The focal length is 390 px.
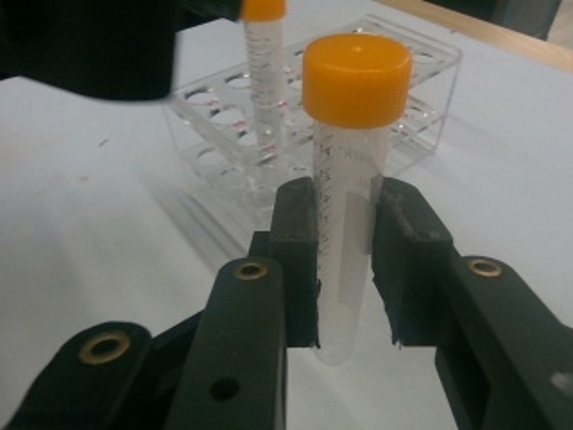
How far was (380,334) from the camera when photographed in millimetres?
182

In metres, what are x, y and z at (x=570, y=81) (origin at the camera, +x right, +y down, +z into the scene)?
(0.253, -0.119, 0.326)

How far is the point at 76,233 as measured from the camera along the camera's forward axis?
239mm

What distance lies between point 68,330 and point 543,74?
41.2 cm

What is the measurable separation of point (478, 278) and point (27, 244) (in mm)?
249

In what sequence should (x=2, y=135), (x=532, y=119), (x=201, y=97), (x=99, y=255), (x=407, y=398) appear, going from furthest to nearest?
1. (x=2, y=135)
2. (x=532, y=119)
3. (x=99, y=255)
4. (x=201, y=97)
5. (x=407, y=398)

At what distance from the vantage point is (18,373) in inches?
7.20

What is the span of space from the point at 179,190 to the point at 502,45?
0.399 metres

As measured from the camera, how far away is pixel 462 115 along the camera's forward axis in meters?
0.300

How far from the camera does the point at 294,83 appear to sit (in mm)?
210

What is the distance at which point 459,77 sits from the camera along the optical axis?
34.0cm

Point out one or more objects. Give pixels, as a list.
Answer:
- clear tube [342,206]

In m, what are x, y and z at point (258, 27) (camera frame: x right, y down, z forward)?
(-0.011, -0.079, 0.166)

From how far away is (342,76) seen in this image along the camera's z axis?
62 mm

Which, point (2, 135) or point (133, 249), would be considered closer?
point (133, 249)

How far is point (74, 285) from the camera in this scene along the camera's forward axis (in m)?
0.213

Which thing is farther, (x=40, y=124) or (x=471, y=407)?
(x=40, y=124)
